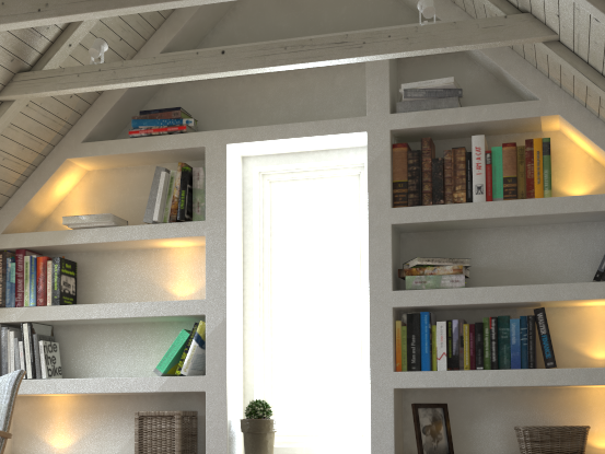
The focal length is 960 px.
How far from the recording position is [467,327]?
3.74m

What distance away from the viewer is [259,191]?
434cm

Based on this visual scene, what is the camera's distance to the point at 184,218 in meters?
4.10

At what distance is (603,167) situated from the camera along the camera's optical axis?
3.88 metres

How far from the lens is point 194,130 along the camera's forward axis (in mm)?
4278

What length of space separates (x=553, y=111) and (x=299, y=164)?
109cm

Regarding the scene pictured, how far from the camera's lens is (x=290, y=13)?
438 centimetres

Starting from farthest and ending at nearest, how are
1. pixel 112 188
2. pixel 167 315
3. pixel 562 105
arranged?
pixel 112 188 → pixel 167 315 → pixel 562 105

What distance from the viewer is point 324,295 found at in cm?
426

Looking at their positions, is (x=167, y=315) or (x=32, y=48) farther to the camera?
(x=167, y=315)

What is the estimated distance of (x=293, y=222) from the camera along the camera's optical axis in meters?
4.36

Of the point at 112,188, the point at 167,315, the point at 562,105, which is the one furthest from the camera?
the point at 112,188

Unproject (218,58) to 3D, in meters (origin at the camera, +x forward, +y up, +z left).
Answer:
(3.60, 0.60, 0.31)

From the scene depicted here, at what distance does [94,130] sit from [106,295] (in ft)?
2.40

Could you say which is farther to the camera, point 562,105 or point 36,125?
point 36,125

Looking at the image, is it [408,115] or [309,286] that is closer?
[408,115]

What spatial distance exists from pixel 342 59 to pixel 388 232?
0.74 metres

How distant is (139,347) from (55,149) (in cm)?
95

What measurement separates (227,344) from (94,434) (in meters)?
0.83

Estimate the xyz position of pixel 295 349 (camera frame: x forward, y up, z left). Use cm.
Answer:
(425, -54, 3)

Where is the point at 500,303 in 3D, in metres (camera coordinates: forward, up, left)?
(3.70, -0.30, -0.76)

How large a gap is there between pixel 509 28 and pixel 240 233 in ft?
4.83

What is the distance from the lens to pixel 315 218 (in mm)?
4339
